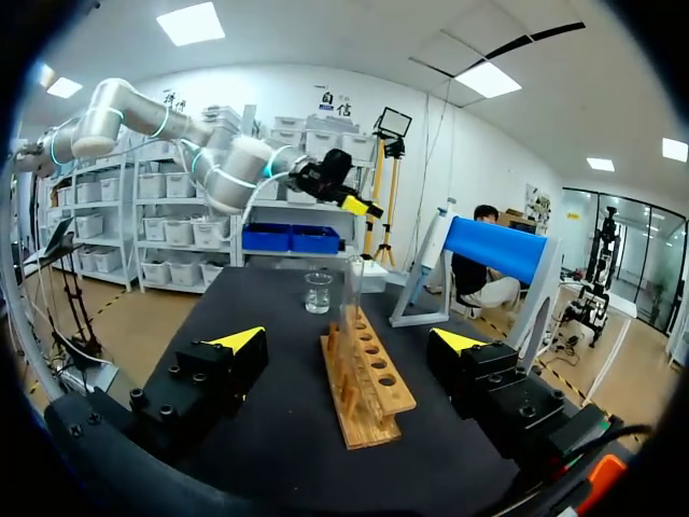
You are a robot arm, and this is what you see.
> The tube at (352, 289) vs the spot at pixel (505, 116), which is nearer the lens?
The tube at (352, 289), I think.
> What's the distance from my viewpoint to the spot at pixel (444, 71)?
1.75m.
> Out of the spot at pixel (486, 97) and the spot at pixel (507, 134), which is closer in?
The spot at pixel (486, 97) sits closer.
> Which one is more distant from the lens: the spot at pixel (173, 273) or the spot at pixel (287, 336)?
The spot at pixel (173, 273) is further.
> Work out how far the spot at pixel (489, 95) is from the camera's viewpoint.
Roughly 1.87m.
